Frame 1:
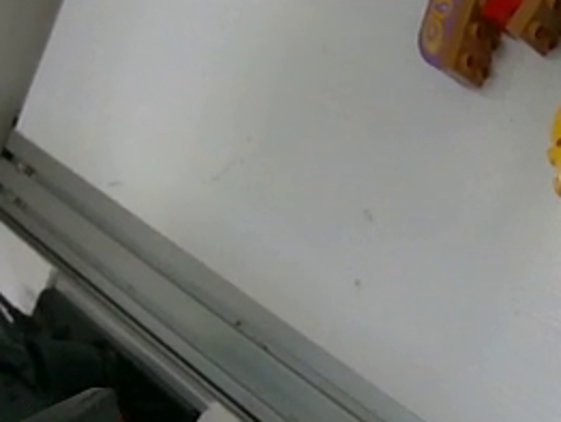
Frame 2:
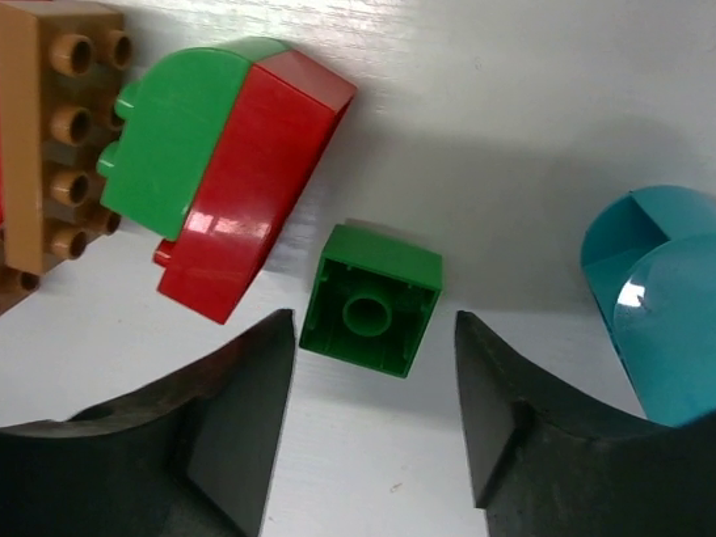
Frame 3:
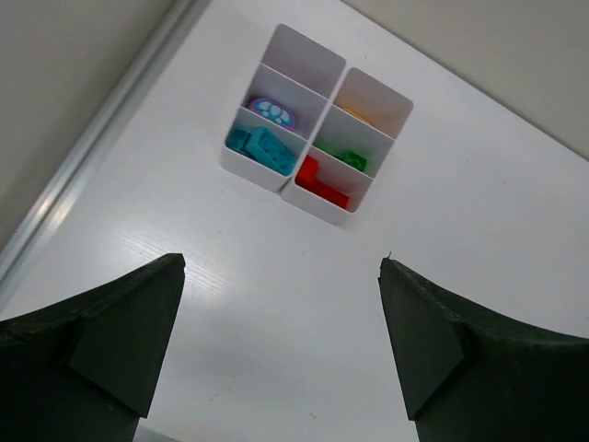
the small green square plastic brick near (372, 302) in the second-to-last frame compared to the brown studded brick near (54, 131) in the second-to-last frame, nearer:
brown studded brick
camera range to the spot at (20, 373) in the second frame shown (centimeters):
19.8
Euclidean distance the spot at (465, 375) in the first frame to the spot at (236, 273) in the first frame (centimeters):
18.5
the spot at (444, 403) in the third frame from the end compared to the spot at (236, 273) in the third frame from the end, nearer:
spot at (444, 403) in the third frame from the end
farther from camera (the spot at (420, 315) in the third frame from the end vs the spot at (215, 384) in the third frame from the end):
spot at (215, 384) in the third frame from the end
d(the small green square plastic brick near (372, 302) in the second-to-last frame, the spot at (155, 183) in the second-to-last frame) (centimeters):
6.2
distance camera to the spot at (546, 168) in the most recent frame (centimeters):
66.8
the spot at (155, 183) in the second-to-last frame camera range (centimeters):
11.8
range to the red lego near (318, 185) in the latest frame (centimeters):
50.5
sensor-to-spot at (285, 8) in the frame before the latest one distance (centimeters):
12.5
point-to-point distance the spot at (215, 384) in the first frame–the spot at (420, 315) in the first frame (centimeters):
17.2
